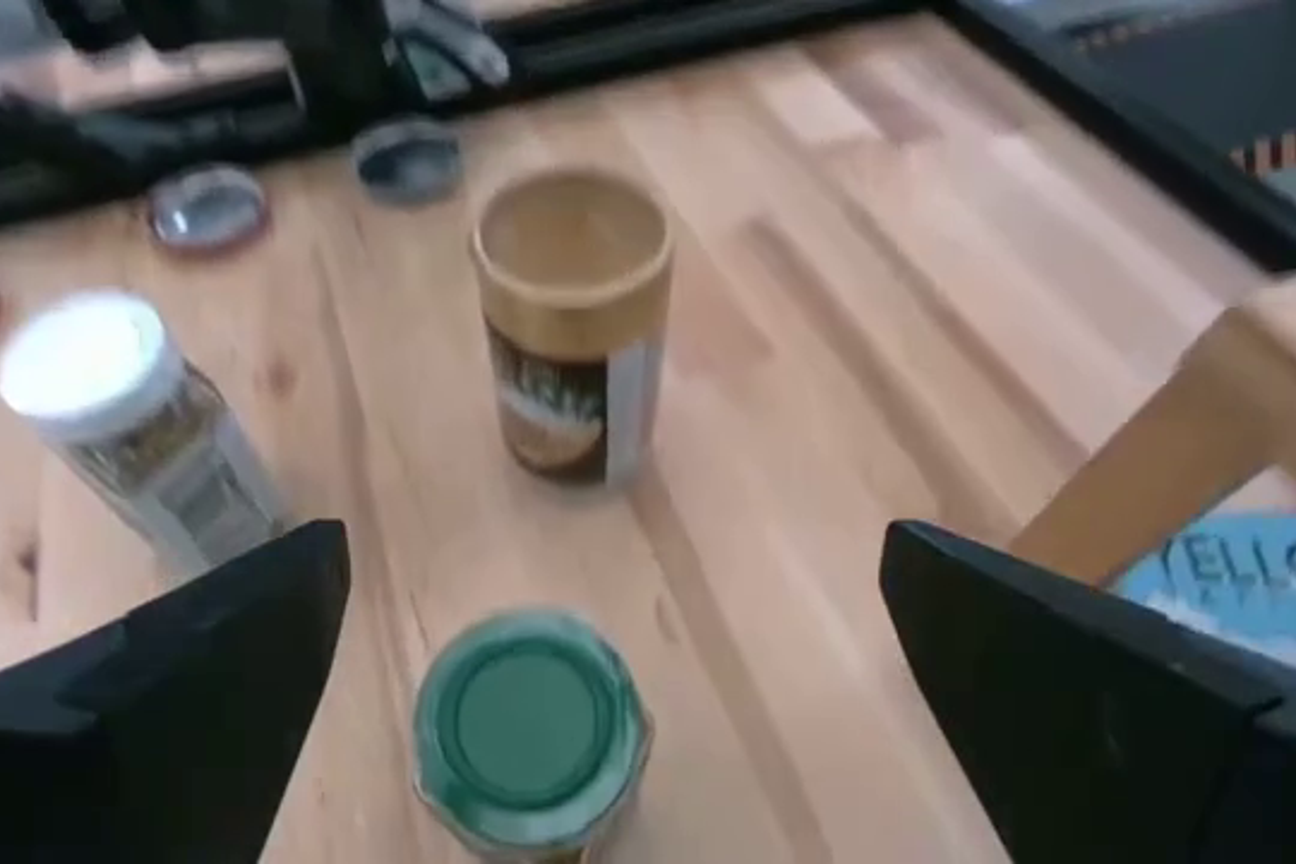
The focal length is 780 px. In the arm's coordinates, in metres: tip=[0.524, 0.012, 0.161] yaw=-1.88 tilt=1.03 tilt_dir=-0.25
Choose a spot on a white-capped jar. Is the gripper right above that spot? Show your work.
White-capped jar: at (116, 399)
Going straight down, the gripper lands at: (625, 696)
Error right in the picture ≈ -0.129 m
Error up in the picture ≈ 0.078 m
Picture right, in the arm's axes = (cos(yaw), sin(yaw)) = (cos(-1.88), sin(-1.88)) = (-0.304, -0.953)
Picture up, in the arm's axes = (-sin(yaw), cos(yaw)) = (0.953, -0.304)
Move = error right · picture right + error up · picture up = -0.129 · (-0.304, -0.953) + 0.078 · (0.953, -0.304) = (0.114, 0.099) m
New position = tip + move = (0.524, 0.012) + (0.114, 0.099) = (0.638, 0.111) m
Length of the move = √(0.114² + 0.099²) = 0.151 m
Lined up (within 0.02 m)? 0.151 ≥ 0.02, so no
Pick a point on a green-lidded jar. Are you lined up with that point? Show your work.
Green-lidded jar: at (534, 730)
Going straight down, the gripper lands at: (625, 696)
Error right in the picture ≈ -0.018 m
Error up in the picture ≈ -0.007 m
Picture right, in the arm's axes = (cos(yaw), sin(yaw)) = (cos(-1.88), sin(-1.88)) = (-0.304, -0.953)
Picture up, in the arm's axes = (-sin(yaw), cos(yaw)) = (0.953, -0.304)
Move = error right · picture right + error up · picture up = -0.018 · (-0.304, -0.953) + (-0.007) · (0.953, -0.304) = (-0.001, 0.019) m
New position = tip + move = (0.524, 0.012) + (-0.001, 0.019) = (0.523, 0.031) m
Length of the move = √((-0.001)² + 0.019²) = 0.019 m
Lined up (within 0.02 m)? 0.019 < 0.02, so yes
